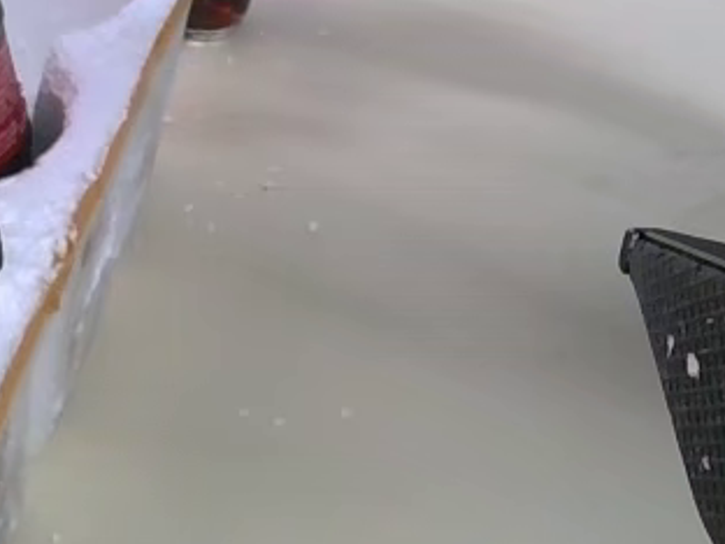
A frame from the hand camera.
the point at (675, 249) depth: 10.0 centimetres
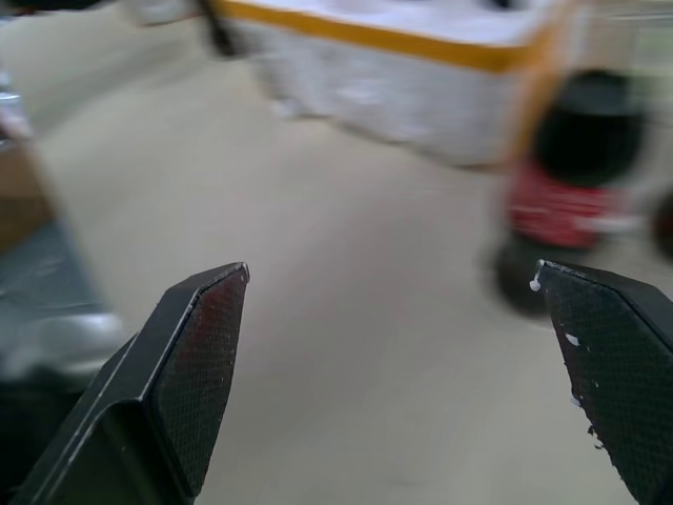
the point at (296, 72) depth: 31.7 centimetres
